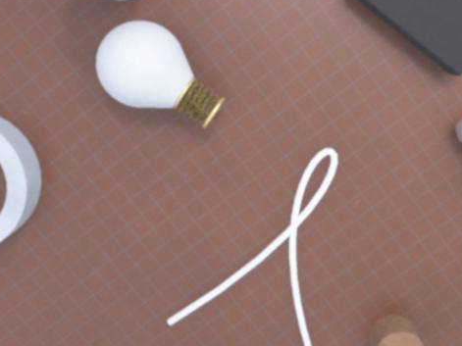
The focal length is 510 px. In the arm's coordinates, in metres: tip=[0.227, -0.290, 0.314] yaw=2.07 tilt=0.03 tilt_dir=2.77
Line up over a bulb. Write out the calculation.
Bulb: pixel (151, 71)
Going straight down, the gripper lands at: (257, 115)
Gap right in the image ≈ -0.065 m
Gap up in the image ≈ 0.038 m
Image right, in the arm's axes = (cos(yaw), sin(yaw)) = (cos(2.07), sin(2.07)) = (-0.479, 0.878)
Image up, in the arm's axes = (-sin(yaw), cos(yaw)) = (-0.878, -0.479)
Move = gap right · image right + gap up · image up = -0.065 · (-0.479, 0.878) + 0.038 · (-0.878, -0.479) = (-0.002, -0.075) m
New position = tip + move = (0.227, -0.290) + (-0.002, -0.075) = (0.225, -0.365) m
Distance to move = √((-0.002)² + (-0.075)²) = 0.075 m
Lined up to begin with (within 0.02 m)? 0.075 ≥ 0.02, so no
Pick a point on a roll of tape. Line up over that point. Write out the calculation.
Roll of tape: pixel (17, 174)
Going straight down, the gripper lands at: (257, 115)
Gap right in the image ≈ -0.171 m
Gap up in the image ≈ -0.038 m
Image right, in the arm's axes = (cos(yaw), sin(yaw)) = (cos(2.07), sin(2.07)) = (-0.479, 0.878)
Image up, in the arm's axes = (-sin(yaw), cos(yaw)) = (-0.878, -0.479)
Move = gap right · image right + gap up · image up = -0.171 · (-0.479, 0.878) + (-0.038) · (-0.878, -0.479) = (0.115, -0.132) m
New position = tip + move = (0.227, -0.290) + (0.115, -0.132) = (0.342, -0.422) m
Distance to move = √(0.115² + (-0.132)²) = 0.175 m
Lined up to begin with (within 0.02 m)? 0.175 ≥ 0.02, so no
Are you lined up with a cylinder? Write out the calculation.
Cylinder: pixel (394, 332)
Going straight down, the gripper lands at: (257, 115)
Gap right in the image ≈ 0.102 m
Gap up in the image ≈ -0.160 m
Image right, in the arm's axes = (cos(yaw), sin(yaw)) = (cos(2.07), sin(2.07)) = (-0.479, 0.878)
Image up, in the arm's axes = (-sin(yaw), cos(yaw)) = (-0.878, -0.479)
Move = gap right · image right + gap up · image up = 0.102 · (-0.479, 0.878) + (-0.160) · (-0.878, -0.479) = (0.092, 0.166) m
New position = tip + move = (0.227, -0.290) + (0.092, 0.166) = (0.319, -0.124) m
Distance to move = √(0.092² + 0.166²) = 0.190 m
Lined up (within 0.02 m)? 0.190 ≥ 0.02, so no
